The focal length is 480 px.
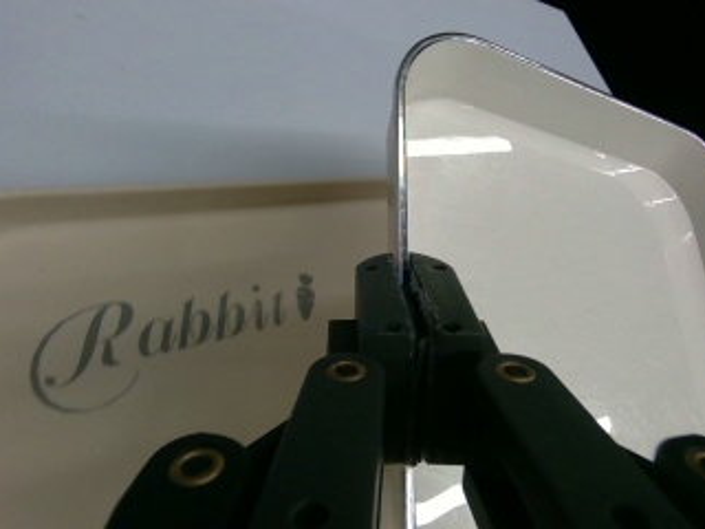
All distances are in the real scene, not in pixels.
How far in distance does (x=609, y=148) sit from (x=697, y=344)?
87 millimetres

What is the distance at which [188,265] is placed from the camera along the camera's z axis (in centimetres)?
18.6

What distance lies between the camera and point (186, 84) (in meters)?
0.23

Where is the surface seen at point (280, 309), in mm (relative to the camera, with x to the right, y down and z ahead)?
(-30, 19, 200)

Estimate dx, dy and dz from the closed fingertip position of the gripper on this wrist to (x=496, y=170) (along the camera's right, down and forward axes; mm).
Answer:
(40, -41, 55)

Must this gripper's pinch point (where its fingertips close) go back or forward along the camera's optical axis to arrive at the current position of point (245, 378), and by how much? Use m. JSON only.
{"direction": "forward", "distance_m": 0.067}

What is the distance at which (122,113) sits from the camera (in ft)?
0.66

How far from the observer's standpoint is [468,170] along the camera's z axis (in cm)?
16.3

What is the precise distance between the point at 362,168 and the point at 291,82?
0.06 meters

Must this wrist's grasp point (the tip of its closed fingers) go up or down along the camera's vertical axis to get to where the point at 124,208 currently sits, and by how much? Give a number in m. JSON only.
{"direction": "up", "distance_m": 0.028}

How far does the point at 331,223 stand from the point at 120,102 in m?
0.10

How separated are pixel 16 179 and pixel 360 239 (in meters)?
0.14

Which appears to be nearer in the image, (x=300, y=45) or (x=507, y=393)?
(x=507, y=393)

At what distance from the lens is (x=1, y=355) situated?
14.4cm

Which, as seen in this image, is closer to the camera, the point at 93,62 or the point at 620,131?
the point at 620,131

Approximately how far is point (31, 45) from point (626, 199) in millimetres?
249

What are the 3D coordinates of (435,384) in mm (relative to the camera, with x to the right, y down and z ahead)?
(14, 20, 78)

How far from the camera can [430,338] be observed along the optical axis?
80 mm

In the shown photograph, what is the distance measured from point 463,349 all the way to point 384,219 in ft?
0.58

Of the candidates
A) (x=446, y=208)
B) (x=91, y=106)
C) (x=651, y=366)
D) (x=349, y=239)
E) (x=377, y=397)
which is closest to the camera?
(x=377, y=397)

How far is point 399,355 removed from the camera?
0.259ft

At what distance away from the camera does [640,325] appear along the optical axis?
0.18 m

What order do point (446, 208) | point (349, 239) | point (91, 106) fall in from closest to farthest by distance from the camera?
point (446, 208) < point (91, 106) < point (349, 239)

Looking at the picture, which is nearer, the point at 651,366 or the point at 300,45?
the point at 651,366

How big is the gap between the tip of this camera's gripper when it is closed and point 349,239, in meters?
0.12

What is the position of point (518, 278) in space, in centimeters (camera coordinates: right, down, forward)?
(5.6, 0.5, 16.0)

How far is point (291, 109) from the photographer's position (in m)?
0.26
